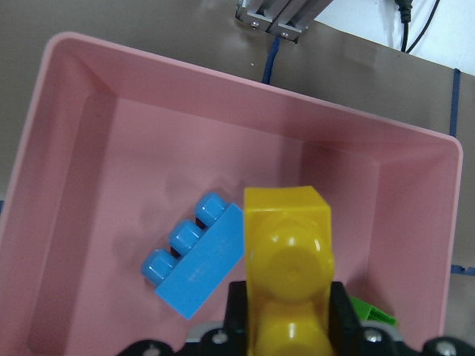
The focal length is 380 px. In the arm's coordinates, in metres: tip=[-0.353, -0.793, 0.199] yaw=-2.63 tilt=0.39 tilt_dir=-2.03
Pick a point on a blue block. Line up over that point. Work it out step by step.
Blue block: pixel (211, 251)
Spot straight below the gripper: (289, 300)
Gap right in the image ≈ -0.003 m
Gap up in the image ≈ 0.003 m
Image right, in the arm's axes = (cos(yaw), sin(yaw)) = (cos(-2.63), sin(-2.63)) = (-0.872, -0.490)
Image up, in the arm's axes = (-sin(yaw), cos(yaw)) = (0.490, -0.872)
Move = gap right × image right + gap up × image up = -0.003 × (-0.872, -0.490) + 0.003 × (0.490, -0.872) = (0.004, -0.001) m
Target = tip + move = (-0.353, -0.793) + (0.004, -0.001) = (-0.349, -0.794) m
Length of the move = √(0.004² + (-0.001)²) = 0.004 m
Lined up before the move (within 0.02 m)? 0.004 < 0.02, so yes
